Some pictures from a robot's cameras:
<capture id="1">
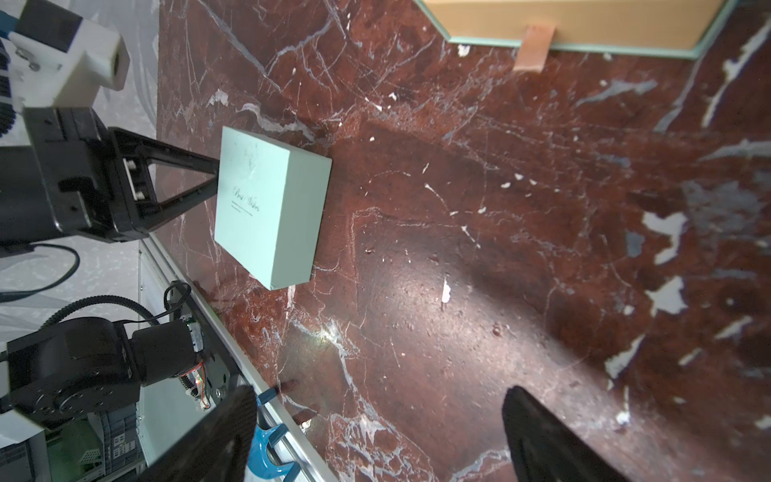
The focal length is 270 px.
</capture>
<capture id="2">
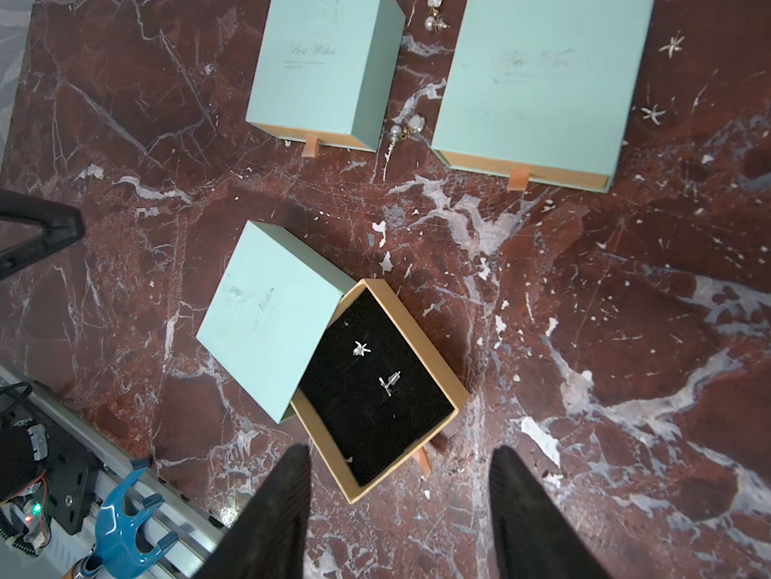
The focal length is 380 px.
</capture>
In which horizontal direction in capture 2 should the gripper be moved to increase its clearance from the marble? Left
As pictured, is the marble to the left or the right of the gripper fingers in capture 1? Right
